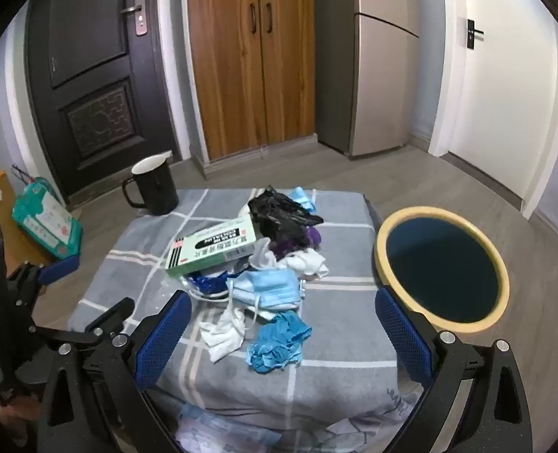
<question>For this image, determine the depth of the spot at (252, 148).
(a) 104.1cm (b) 48.7cm</question>
<answer>a</answer>
<question>Estimate the distance from the camera to the spot at (448, 202).
(a) 41.6cm (b) 81.3cm (c) 21.3cm (d) 158.7cm</question>
<answer>b</answer>
<question>Tell me the distance between the spot at (448, 202) and the spot at (375, 101).
(a) 40.5cm (b) 127.8cm (c) 59.4cm (d) 87.2cm</question>
<answer>c</answer>
<question>Give me the range from the camera to the spot at (90, 275).
(a) 27.9cm (b) 91.1cm (c) 41.4cm (d) 61.4cm</question>
<answer>d</answer>
<question>Between the spot at (375, 101) and the spot at (426, 224), which is at greater depth?
(a) the spot at (375, 101) (b) the spot at (426, 224)</question>
<answer>a</answer>
